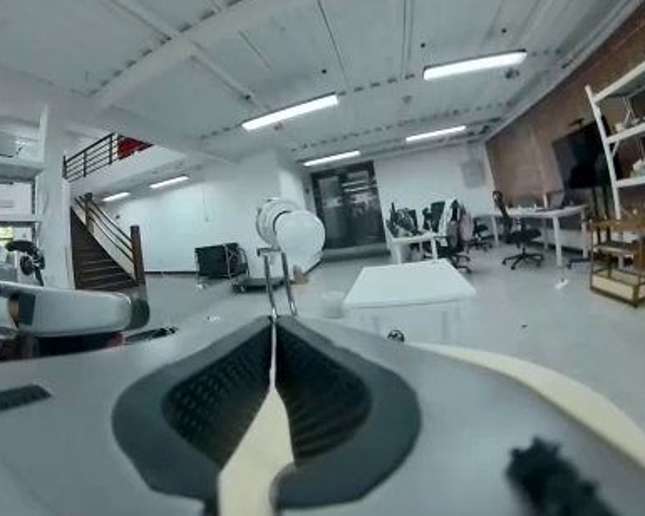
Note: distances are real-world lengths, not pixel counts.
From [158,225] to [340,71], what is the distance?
498.5cm

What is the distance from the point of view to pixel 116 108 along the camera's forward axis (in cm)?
206.8

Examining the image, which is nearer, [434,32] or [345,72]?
[434,32]

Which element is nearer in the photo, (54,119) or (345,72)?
(54,119)

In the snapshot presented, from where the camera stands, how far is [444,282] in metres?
1.337

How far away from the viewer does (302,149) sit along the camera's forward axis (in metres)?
4.998

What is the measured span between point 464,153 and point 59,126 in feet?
23.410

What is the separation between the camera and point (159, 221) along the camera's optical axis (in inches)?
195.28

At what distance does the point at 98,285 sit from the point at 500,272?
668.1 centimetres

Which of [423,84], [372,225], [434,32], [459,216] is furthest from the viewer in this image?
[372,225]

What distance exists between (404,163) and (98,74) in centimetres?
570.0

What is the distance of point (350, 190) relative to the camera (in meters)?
5.350

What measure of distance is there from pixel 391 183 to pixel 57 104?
5917 millimetres

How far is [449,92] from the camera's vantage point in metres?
3.431

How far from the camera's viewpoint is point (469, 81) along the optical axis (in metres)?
3.070

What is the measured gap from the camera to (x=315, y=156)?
16.402 ft

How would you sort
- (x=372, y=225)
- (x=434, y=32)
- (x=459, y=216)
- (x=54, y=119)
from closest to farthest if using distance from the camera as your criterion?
(x=54, y=119), (x=434, y=32), (x=459, y=216), (x=372, y=225)

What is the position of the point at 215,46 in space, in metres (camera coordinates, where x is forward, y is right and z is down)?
(1.602, -0.926, -1.884)

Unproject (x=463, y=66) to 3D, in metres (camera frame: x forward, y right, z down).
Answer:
(2.045, 1.591, -1.879)

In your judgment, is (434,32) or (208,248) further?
(208,248)

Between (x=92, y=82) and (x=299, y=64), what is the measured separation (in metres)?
2.303

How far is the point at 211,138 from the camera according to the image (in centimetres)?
368.4

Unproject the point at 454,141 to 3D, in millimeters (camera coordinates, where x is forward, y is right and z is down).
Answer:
(5122, 3108, -2458)
